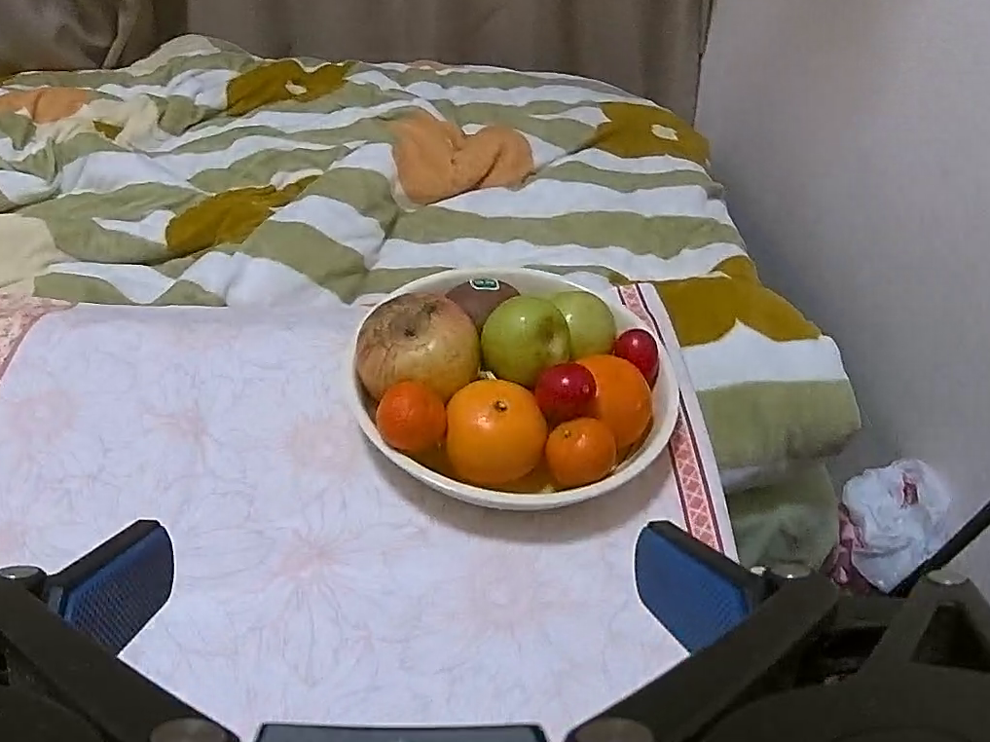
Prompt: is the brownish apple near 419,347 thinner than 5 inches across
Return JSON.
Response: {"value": true}

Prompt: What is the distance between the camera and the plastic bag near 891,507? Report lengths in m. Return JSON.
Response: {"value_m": 0.682}

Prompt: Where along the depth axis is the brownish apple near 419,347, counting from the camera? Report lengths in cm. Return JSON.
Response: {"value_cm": 39.6}

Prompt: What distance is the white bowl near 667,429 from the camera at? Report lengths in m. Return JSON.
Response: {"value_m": 0.388}

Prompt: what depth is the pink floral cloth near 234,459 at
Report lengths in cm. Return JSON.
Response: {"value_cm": 41.7}

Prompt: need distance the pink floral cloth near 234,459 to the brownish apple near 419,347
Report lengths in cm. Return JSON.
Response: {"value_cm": 12.7}

